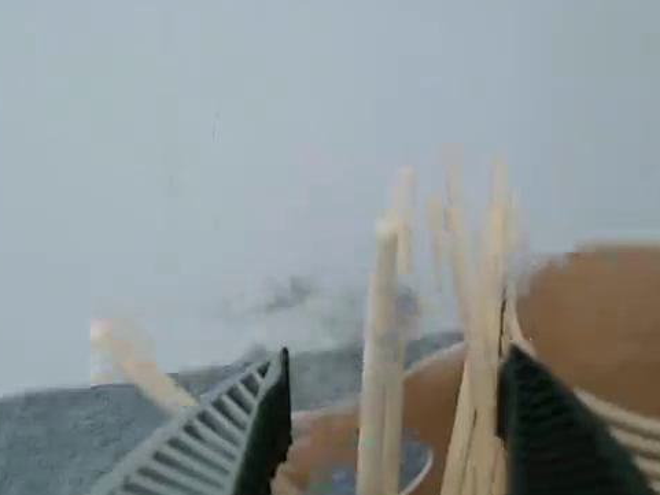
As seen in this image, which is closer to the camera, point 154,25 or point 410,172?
point 154,25

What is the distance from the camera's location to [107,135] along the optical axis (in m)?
0.329

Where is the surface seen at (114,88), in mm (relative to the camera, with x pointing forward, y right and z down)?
(318, -108, -80)

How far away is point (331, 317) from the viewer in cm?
41.8

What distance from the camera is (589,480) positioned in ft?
0.277

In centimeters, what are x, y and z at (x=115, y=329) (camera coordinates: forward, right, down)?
(39.1, -13.3, 5.1)

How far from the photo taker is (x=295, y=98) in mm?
336

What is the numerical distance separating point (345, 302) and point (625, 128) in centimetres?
20.8

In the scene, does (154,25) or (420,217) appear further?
(420,217)

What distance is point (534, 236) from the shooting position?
0.416 m

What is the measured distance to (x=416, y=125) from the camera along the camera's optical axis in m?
0.357

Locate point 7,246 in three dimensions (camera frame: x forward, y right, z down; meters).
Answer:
(0.351, -0.178, -0.001)

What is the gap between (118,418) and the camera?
1.294 ft

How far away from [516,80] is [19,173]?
0.276 meters

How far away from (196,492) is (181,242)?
0.293 m

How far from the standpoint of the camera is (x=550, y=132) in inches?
14.71

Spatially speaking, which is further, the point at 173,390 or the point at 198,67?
the point at 173,390

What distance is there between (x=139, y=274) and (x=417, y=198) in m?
0.175

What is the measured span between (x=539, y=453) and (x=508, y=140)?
1.006 ft

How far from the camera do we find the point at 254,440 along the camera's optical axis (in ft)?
0.323

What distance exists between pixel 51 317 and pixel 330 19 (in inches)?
9.37
